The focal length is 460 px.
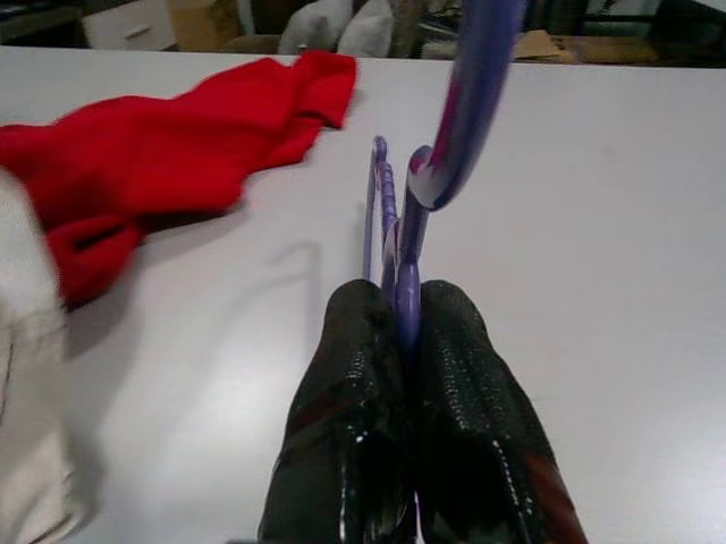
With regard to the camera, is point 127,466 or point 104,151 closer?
point 127,466

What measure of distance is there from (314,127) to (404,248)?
34.6 cm

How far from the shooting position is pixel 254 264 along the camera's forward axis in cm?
26.7

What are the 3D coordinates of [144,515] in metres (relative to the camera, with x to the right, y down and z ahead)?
(-0.077, 0.088, 0.163)

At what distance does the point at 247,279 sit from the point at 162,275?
0.049m

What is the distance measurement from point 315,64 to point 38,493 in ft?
1.441

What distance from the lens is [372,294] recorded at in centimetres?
8.4

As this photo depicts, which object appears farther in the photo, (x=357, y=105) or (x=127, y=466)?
(x=357, y=105)

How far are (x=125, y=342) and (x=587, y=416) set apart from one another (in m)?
0.212

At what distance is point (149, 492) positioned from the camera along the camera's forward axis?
169 mm

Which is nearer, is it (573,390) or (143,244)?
(573,390)

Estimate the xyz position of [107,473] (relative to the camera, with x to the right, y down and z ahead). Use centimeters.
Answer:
(-9.7, 7.8, 17.5)

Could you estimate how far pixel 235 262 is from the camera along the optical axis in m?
0.269

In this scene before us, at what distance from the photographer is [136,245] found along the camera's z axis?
0.274 meters

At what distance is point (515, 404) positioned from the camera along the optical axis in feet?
0.208

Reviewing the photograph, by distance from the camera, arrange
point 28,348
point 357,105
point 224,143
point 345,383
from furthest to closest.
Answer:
point 357,105, point 224,143, point 28,348, point 345,383

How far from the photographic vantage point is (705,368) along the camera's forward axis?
204 millimetres

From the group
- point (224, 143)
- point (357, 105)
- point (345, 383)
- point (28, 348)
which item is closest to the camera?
point (345, 383)

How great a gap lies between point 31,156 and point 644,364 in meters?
0.330

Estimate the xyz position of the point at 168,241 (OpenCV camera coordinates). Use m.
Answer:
(-0.120, -0.016, 0.285)

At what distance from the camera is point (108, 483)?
0.172 metres

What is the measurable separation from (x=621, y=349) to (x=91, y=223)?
27.2 centimetres

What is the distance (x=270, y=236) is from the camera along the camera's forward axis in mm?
288
